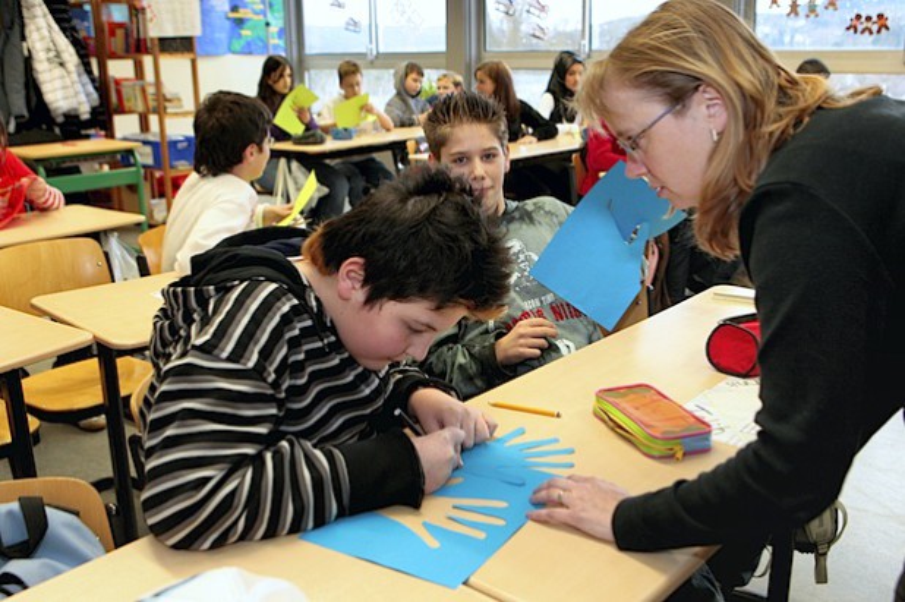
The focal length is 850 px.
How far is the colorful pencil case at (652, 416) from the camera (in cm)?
132.3
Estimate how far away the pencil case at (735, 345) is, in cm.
161.9
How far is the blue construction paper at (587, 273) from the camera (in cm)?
163.0
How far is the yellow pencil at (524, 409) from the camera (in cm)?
143.5
